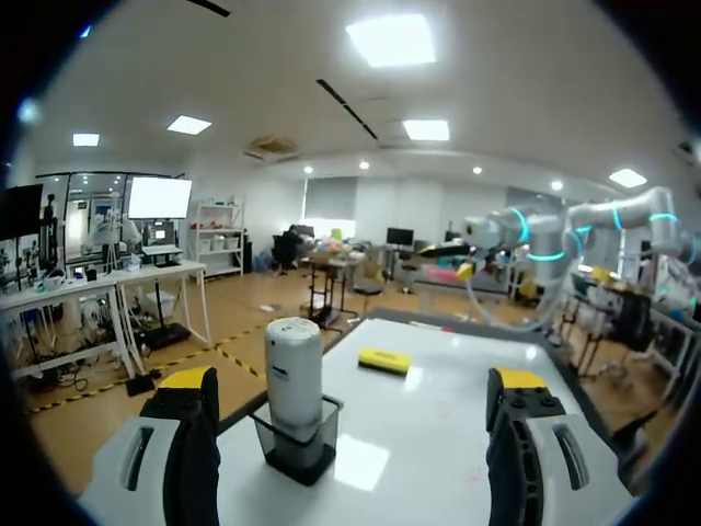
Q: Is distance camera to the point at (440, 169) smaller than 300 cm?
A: No
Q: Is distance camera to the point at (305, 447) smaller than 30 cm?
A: Yes
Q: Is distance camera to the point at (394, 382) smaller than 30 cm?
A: No
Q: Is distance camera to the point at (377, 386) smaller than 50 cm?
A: Yes
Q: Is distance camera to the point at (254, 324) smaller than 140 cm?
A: No
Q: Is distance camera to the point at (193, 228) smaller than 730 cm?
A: Yes
